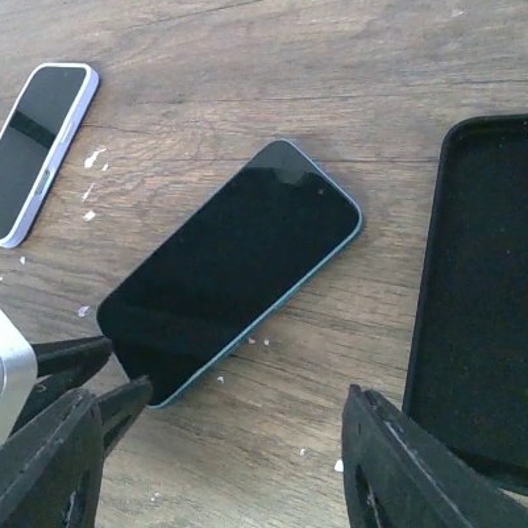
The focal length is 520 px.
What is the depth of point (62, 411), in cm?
8.2
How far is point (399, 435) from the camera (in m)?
0.074
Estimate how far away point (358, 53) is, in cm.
28.8
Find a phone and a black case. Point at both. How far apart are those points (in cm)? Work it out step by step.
Phone: pixel (279, 219), depth: about 26.6 cm
Black case: pixel (523, 370), depth: about 19.4 cm
Difference across the image: about 10.3 cm
Depth difference = 26.6 - 19.4 = 7.2 cm
Straight-line distance = sqrt(difference across the image^2 + depth difference^2) = sqrt(10.3^2 + 7.2^2) = 12.6 cm
